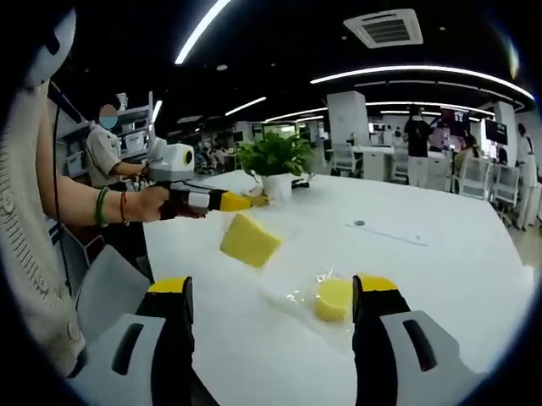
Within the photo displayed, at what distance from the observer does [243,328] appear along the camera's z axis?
253 millimetres

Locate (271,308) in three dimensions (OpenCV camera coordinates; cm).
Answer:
(-0.2, 20.6, 29.6)

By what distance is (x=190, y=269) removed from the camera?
42.7 cm

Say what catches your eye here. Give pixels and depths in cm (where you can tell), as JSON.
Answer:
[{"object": "potted green plant", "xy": [277, 162], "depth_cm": 78.9}, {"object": "white table", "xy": [440, 262]}, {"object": "rectangular yellow silicone block", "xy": [251, 238], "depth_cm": 27.5}]

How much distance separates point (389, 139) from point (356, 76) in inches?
83.22

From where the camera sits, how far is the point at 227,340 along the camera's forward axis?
22.8 centimetres

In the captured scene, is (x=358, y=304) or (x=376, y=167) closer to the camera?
(x=358, y=304)

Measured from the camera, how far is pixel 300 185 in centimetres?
103.2

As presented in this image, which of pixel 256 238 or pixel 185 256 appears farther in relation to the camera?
pixel 185 256

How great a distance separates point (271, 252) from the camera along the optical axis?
0.276 m

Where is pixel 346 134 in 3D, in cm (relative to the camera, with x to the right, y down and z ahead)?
(227.9, -203.0, 488.4)

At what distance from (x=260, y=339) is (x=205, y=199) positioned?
0.815 feet

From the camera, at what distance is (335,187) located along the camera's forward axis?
0.966 metres

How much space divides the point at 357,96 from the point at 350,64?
1790 mm

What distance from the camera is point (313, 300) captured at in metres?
0.299

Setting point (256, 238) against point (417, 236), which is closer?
point (256, 238)

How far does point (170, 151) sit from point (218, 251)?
0.346 meters

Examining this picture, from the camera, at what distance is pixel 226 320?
0.886 feet
